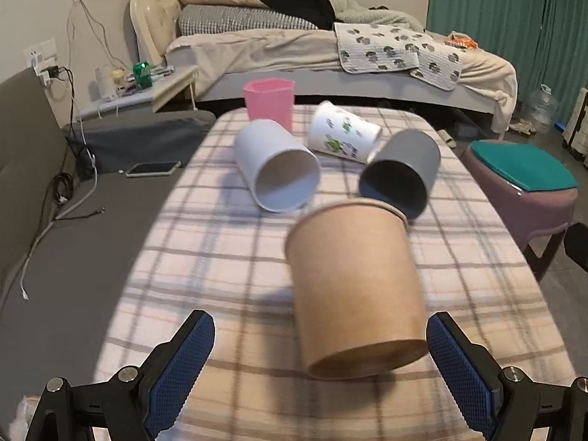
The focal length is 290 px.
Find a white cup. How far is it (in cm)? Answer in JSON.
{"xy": [279, 169], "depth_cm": 30.8}
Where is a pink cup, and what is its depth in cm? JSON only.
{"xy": [268, 98], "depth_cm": 32.3}
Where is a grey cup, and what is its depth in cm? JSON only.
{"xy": [415, 152], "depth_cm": 26.6}
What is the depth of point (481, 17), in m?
2.080
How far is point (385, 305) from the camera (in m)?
0.134
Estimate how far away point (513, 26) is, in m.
2.071
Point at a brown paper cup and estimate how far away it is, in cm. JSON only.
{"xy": [360, 311], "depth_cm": 13.3}
